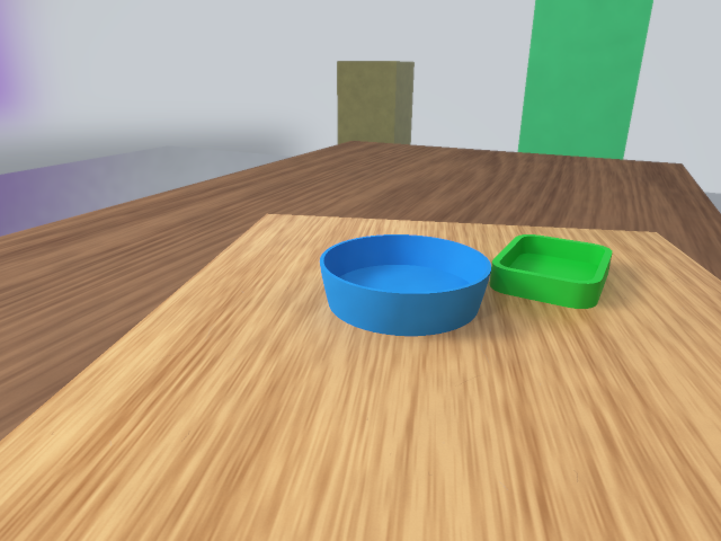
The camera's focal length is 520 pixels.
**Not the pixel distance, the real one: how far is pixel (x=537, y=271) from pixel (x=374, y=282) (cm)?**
13 centimeters

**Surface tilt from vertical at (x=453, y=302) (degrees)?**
9°

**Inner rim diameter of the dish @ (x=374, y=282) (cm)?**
10 centimeters

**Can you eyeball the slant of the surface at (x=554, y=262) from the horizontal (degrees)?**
2°

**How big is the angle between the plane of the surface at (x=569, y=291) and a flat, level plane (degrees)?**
90°

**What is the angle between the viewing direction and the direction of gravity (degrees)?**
69°

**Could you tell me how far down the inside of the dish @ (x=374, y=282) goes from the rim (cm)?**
2 centimeters

